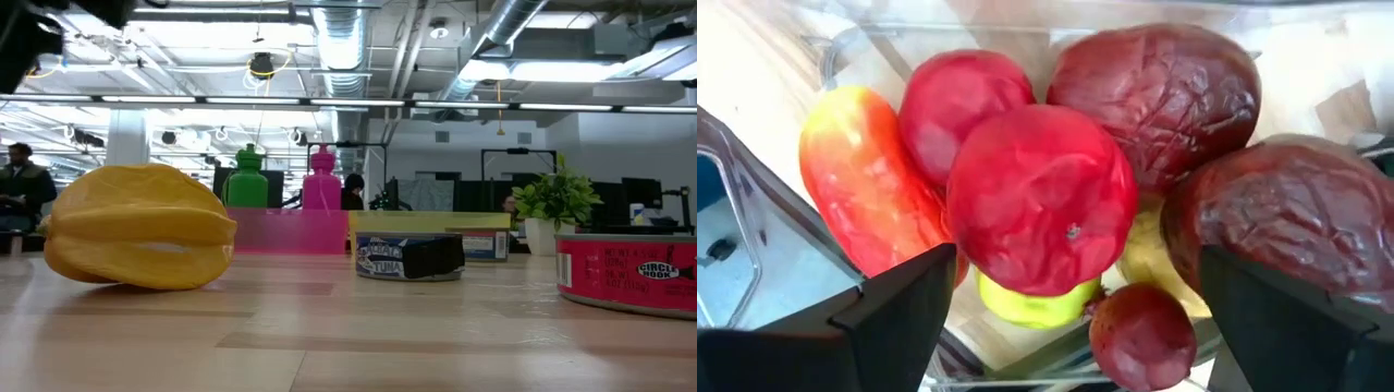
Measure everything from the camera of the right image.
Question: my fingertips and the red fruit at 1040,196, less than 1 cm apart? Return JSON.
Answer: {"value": false}

